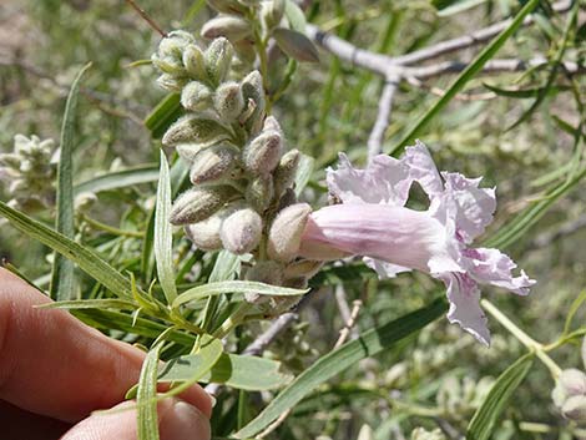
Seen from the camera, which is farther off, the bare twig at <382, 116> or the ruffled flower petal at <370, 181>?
The farther one is the bare twig.
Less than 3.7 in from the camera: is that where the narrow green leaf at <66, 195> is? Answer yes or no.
no
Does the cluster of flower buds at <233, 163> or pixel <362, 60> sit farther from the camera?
Farther: pixel <362, 60>
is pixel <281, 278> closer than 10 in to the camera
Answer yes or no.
yes
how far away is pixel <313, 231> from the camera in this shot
Somewhere near 6.7 in.
